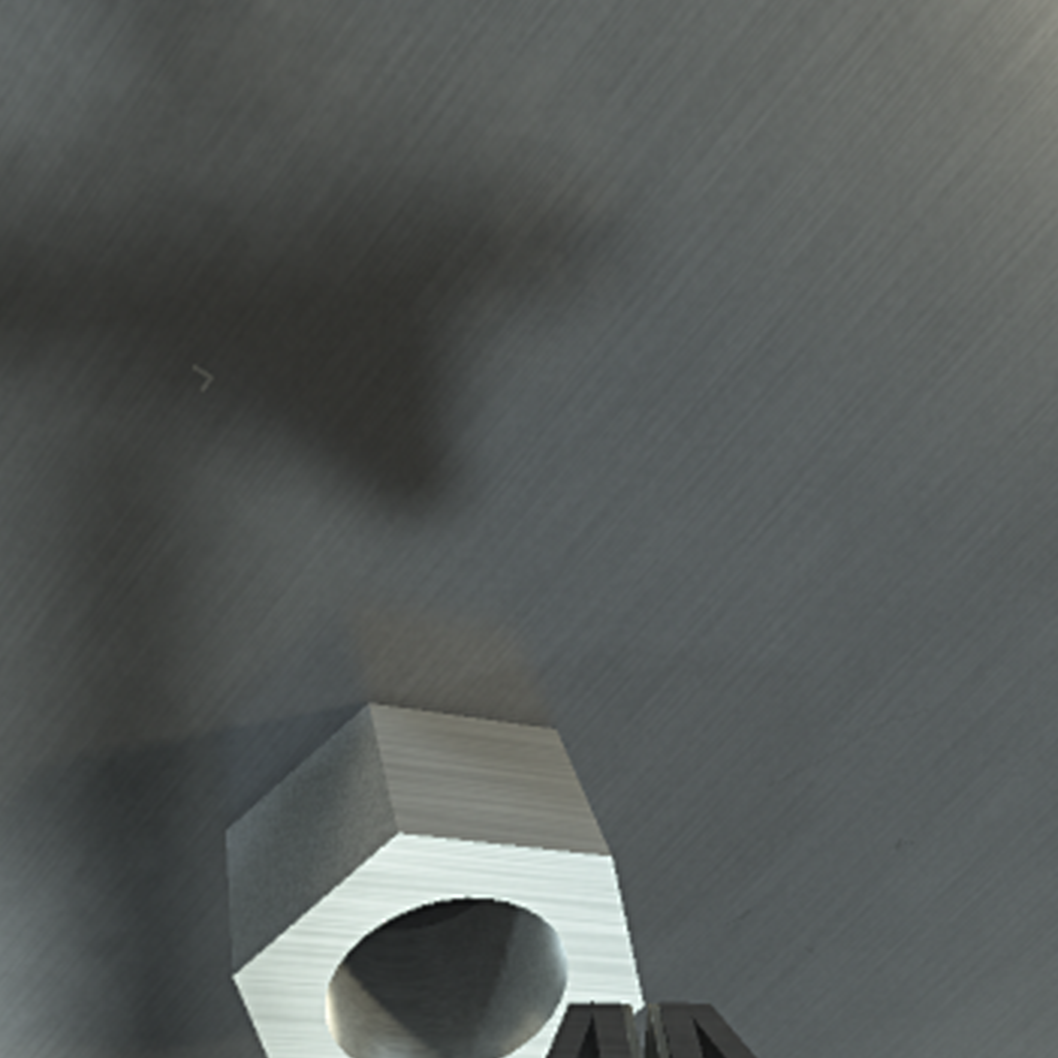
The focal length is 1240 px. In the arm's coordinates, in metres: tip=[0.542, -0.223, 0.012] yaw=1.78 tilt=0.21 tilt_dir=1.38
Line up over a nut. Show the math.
Nut: pixel (447, 981)
Spot straight below the gripper: (502, 688)
Error right in the picture ≈ -0.007 m
Error up in the picture ≈ -0.028 m
Picture right, in the arm's axes = (cos(yaw), sin(yaw)) = (cos(1.78), sin(1.78)) = (-0.208, 0.978)
Picture up, in the arm's axes = (-sin(yaw), cos(yaw)) = (-0.978, -0.208)
Move = error right × picture right + error up × picture up = -0.007 × (-0.208, 0.978) + (-0.028) × (-0.978, -0.208) = (0.029, -0.001) m
Goal = tip + move = (0.542, -0.223) + (0.029, -0.001) = (0.571, -0.224) m
Distance to move = √(0.029² + (-0.001)²) = 0.029 m
Lined up to begin with (within 0.02 m)? 0.029 ≥ 0.02, so no
